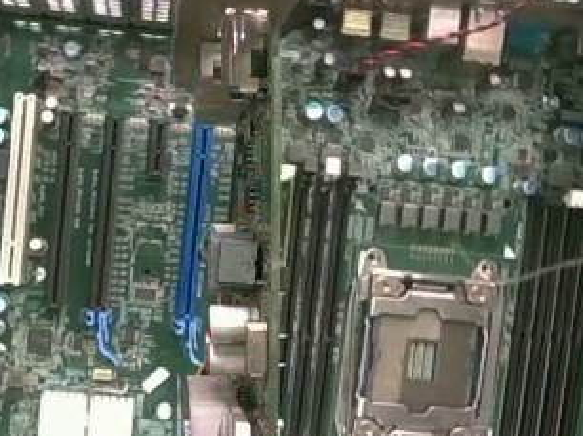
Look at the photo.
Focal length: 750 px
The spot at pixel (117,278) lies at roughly 34.3 centimetres from the camera.
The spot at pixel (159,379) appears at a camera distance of 34.5 centimetres.
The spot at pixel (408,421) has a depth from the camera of 36.7 centimetres.
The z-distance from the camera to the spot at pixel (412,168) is 37.1 centimetres.
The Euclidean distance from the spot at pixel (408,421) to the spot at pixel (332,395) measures 3.9 centimetres.
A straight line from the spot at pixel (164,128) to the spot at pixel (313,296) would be 10.5 centimetres long.
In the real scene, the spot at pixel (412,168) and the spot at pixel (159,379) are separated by 15.6 centimetres, point to point.
